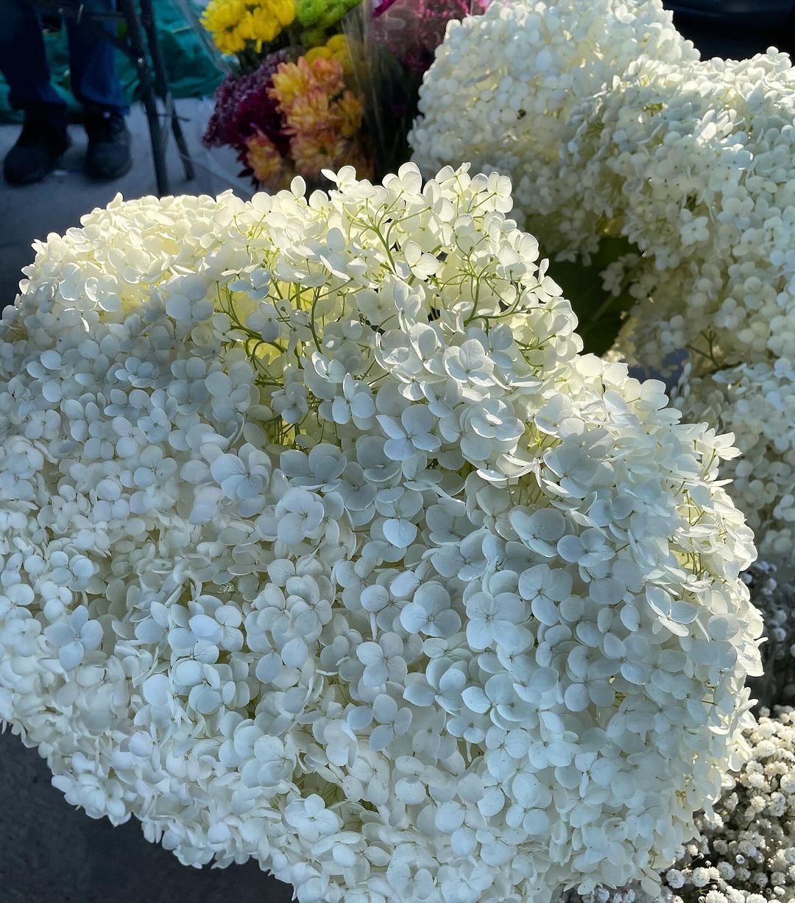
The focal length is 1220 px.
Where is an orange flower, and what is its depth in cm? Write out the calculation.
Location: (318, 151)
Edges: (292, 158), (347, 143)
Span in pixels = sqrt((347 - 292)**2 + (158 - 143)**2) = 57 px
Real span ~ 7.8 cm
Depth = focal length * real span / span in pixels = 1220 * 7.8 / 57 = 166.9 cm
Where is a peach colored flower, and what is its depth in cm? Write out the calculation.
Location: (267, 163)
Edges: (251, 136), (283, 187)
Span in pixels = sqrt((283 - 251)**2 + (187 - 136)**2) = 60 px
Real span ~ 8.4 cm
Depth = focal length * real span / span in pixels = 1220 * 8.4 / 60 = 170.8 cm
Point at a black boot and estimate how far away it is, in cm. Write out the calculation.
Location: (107, 145)
Edges: (106, 112), (108, 180)
Span in pixels = sqrt((108 - 106)**2 + (180 - 112)**2) = 68 px
Real span ~ 16.6 cm
Depth = focal length * real span / span in pixels = 1220 * 16.6 / 68 = 297.8 cm
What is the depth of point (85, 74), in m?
2.977
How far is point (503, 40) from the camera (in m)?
1.472
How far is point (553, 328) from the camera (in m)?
1.070
